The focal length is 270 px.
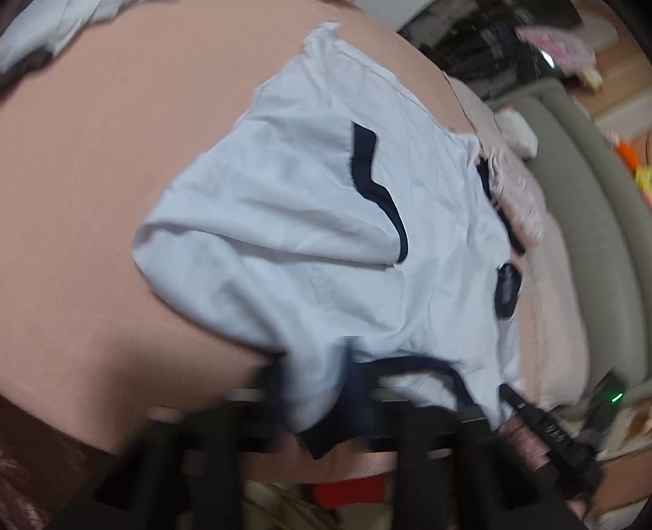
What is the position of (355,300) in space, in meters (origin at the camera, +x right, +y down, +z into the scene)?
(0.014, 0.017, 0.124)

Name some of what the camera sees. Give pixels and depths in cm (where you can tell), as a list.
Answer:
- pale blue T-shirt [305, 232]: 11.6 cm
- grey sofa [593, 232]

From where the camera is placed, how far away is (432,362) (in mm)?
139

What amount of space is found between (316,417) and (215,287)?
0.068 metres

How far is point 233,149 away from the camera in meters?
0.113

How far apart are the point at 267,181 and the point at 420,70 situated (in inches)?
31.93

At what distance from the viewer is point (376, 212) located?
140 mm

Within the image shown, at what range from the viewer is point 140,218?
0.089 metres

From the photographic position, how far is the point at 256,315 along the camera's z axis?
0.099m

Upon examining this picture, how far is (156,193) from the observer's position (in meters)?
0.097

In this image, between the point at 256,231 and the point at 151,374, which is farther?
the point at 256,231

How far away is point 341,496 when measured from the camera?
30.2 centimetres

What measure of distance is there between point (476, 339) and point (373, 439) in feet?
0.511

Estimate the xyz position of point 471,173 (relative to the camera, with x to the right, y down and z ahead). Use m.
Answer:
(0.234, -0.148, 0.359)

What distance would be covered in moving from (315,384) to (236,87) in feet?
0.630

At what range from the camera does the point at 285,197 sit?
4.39 inches

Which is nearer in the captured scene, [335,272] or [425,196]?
[335,272]

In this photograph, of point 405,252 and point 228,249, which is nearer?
point 228,249
